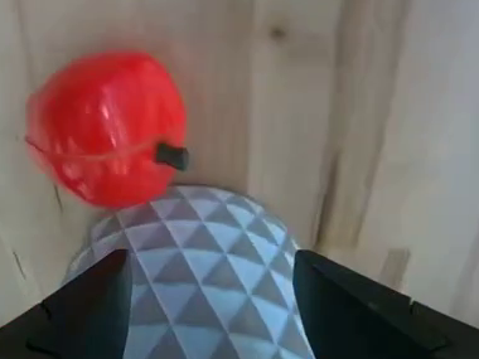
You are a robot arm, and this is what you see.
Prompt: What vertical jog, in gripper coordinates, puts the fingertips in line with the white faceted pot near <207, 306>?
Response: Move the gripper 0.022 meters down.

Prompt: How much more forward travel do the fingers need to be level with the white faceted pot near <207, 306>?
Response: It's 0.014 meters.

